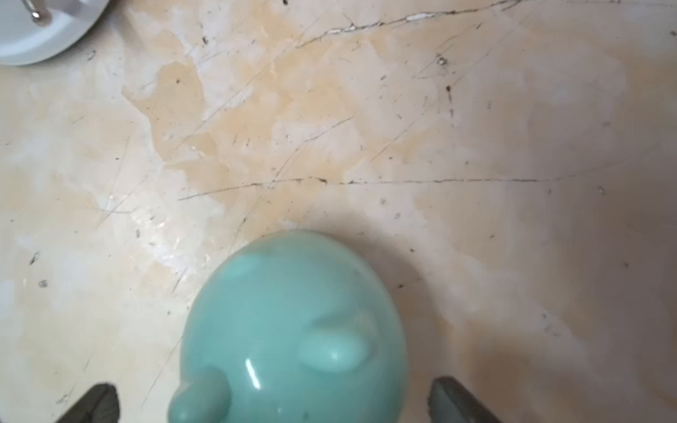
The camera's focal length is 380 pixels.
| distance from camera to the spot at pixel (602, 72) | 14.0 centimetres. |
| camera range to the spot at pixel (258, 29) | 13.4 centimetres. |
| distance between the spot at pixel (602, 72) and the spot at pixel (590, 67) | 0.4 centimetres. |
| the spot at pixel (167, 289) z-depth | 13.1 centimetres. |
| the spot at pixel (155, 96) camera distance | 13.2 centimetres. |
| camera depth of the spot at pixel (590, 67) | 13.9 centimetres. |
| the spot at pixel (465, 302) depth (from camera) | 13.5 centimetres. |
